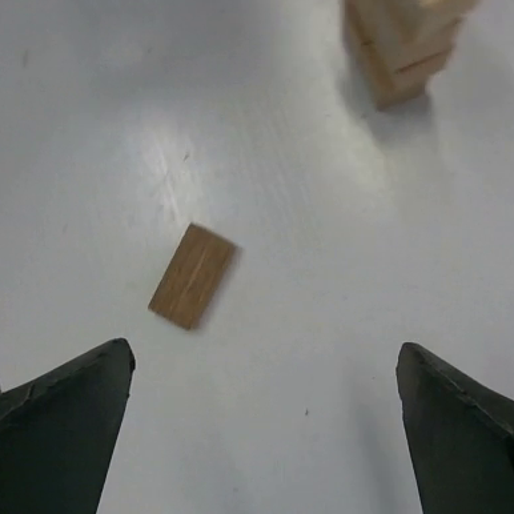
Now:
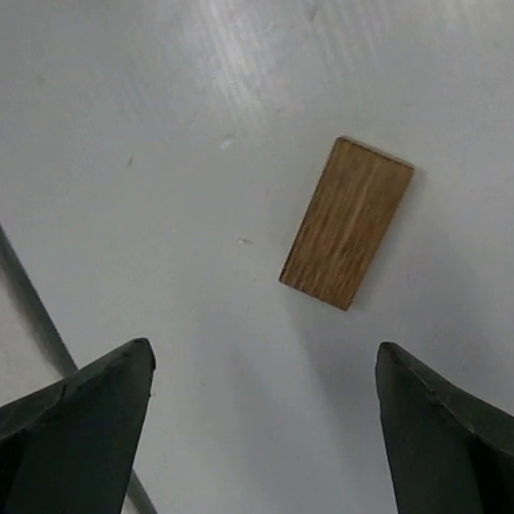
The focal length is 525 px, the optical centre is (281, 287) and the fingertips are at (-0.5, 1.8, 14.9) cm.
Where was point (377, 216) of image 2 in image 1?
[210, 270]
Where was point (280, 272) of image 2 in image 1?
[149, 302]
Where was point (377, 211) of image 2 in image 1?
[211, 266]
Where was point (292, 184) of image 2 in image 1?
[164, 251]
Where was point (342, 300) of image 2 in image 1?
[187, 322]
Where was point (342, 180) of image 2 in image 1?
[191, 248]
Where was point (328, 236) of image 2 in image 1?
[180, 280]
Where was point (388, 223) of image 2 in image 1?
[216, 273]
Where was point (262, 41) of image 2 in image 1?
[156, 167]
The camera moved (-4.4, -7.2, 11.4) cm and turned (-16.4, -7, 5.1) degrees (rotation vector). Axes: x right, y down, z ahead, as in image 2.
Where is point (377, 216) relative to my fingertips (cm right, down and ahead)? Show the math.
Same point in image 1: (210, 270)
Lens distortion: small
Without the rotation = (210, 270) rotated by (16.4, 7, -5.1) degrees = (265, 119)
Disparity in x = 265 - 377 = -112 px
Pixels from centre = 265 - 281 = -16 px
Depth = (focal length · move right - pixels from centre · move ahead) / disparity = (525 · (-4.4) - (-16) · 11.4) / (-112) = (-2310 - (-182.4)) / (-112) = -2127.6 / (-112) = 19.0 cm
Right of the camera = (x - centre x) · depth / focal length = (377 - 281) · 19.0 / 525 = 3.5 cm
Down from the camera = (y - centre y) · depth / focal length = (216 - 287) · 19.0 / 525 = -2.6 cm
From the fingertips = (right, down, depth) - fingertips = (3.5, -2.6, 19.0) - (-0.5, 1.8, 14.9) = (4.0, -4.4, 4.1) cm
Is that point where the fingertips would close? no
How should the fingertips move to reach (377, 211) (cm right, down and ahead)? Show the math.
Same point in image 1: (211, 266)
Lens distortion: small
Without the rotation = (211, 266) rotated by (16.4, 7, -5.1) degrees = (265, 114)
Disparity in x = 265 - 377 = -112 px
Pixels from centre = 265 - 281 = -16 px
Depth = (focal length · move right - pixels from centre · move ahead) / disparity = (525 · (-4.4) - (-16) · 11.4) / (-112) = (-2310 - (-182.4)) / (-112) = -2127.6 / (-112) = 19.0 cm
Right of the camera = (x - centre x) · depth / focal length = (377 - 281) · 19.0 / 525 = 3.5 cm
Down from the camera = (y - centre y) · depth / focal length = (211 - 287) · 19.0 / 525 = -2.8 cm
From the fingertips = (right, down, depth) - fingertips = (3.5, -2.8, 19.0) - (-0.5, 1.8, 14.9) = (4.0, -4.6, 4.1) cm
Is that point where the fingertips would close? no
